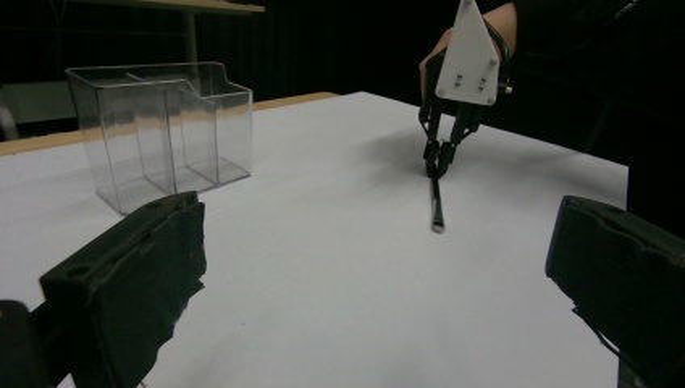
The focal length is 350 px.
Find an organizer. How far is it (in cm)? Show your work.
Pixel: (165, 113)
Opposite edges: (87, 144), (251, 102)
Size in the image = √((251 - 87)² + (144 - 102)²) = 169 px
Real size ≈ 13.3 cm
Depth = focal length × real size / size in the image = 350 × 13.3 / 169 = 27.5 cm
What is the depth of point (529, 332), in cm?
22.0
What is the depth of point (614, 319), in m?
0.071
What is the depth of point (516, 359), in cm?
20.0
